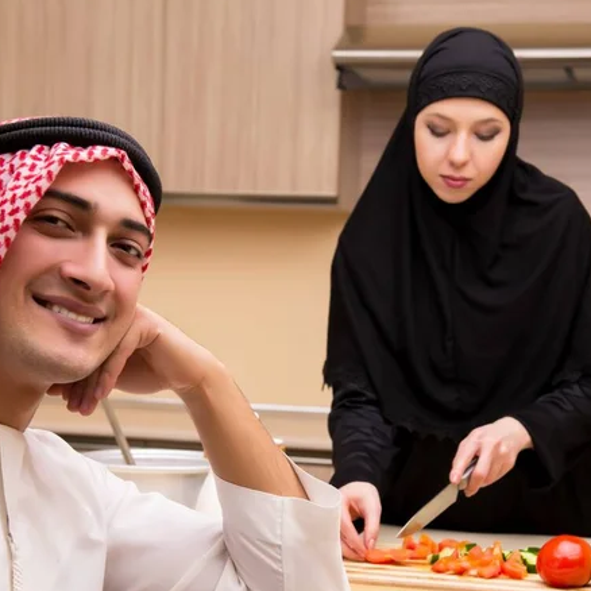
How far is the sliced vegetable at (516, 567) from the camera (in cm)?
142.8
